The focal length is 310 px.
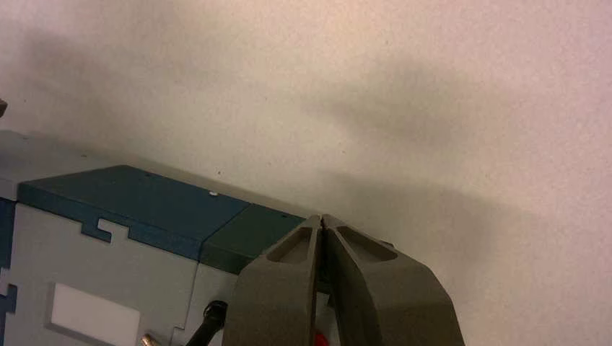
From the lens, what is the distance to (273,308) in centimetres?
7.0

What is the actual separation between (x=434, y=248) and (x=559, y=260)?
7.5cm

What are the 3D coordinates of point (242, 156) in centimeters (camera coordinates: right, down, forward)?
(-4.1, -1.2, 21.3)

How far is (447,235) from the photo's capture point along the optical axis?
0.20m

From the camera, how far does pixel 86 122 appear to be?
228 mm

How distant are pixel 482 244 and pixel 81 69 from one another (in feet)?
1.00

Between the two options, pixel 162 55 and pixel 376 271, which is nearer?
pixel 376 271

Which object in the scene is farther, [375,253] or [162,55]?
[162,55]

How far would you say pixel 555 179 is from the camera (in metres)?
0.18

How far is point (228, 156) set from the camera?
21.5cm

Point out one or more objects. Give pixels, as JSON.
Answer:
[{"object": "box", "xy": [130, 201]}]

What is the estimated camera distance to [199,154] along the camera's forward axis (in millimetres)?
218

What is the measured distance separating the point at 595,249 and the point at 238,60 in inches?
9.98

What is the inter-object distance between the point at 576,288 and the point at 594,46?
14.5 centimetres

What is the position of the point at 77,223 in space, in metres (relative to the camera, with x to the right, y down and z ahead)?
(-0.105, 0.023, 0.143)

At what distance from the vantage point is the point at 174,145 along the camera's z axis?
220 millimetres

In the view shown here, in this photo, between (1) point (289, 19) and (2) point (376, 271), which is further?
(1) point (289, 19)

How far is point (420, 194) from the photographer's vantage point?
198mm
